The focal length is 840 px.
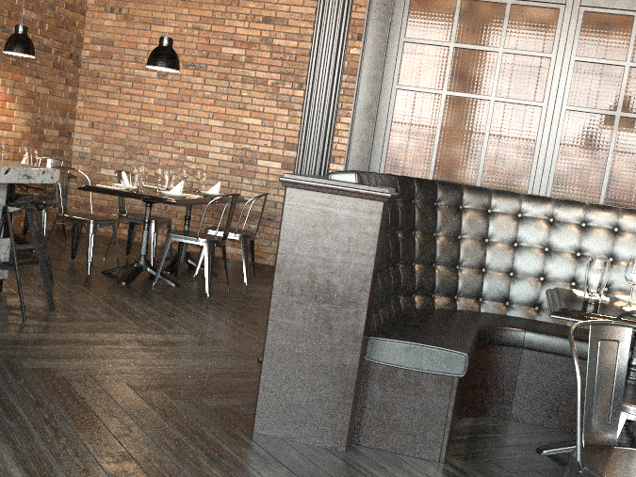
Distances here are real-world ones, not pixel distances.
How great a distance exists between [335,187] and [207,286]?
3531mm

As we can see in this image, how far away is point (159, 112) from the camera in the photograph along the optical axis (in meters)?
9.48

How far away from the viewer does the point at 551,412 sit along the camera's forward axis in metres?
4.39

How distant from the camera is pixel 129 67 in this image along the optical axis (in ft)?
31.3

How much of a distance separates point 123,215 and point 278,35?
2.70 metres

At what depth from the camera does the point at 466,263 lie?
4809 mm

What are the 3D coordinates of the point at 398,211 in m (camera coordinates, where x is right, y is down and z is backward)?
(0.43, -0.14, -4.46)

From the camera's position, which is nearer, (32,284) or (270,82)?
(32,284)

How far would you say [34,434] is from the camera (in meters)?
3.29

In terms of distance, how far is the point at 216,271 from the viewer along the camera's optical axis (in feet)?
27.0

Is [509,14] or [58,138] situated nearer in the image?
[509,14]

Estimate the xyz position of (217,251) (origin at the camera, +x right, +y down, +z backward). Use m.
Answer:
(-1.13, 0.15, -9.41)

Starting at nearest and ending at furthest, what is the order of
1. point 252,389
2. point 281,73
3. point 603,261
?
point 603,261
point 252,389
point 281,73

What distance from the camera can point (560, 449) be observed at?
3.91 metres

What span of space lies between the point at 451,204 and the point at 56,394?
238 cm

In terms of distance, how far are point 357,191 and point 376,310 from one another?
0.68 metres

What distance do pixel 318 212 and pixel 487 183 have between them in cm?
217

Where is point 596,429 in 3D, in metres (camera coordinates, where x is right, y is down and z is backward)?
(0.90, 0.61, -2.65)

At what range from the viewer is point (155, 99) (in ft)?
31.1

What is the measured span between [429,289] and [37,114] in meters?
5.84

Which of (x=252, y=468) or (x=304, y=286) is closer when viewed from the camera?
(x=252, y=468)

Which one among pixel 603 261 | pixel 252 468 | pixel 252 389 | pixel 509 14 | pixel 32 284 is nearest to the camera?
pixel 252 468

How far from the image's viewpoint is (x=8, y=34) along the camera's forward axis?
27.4 feet
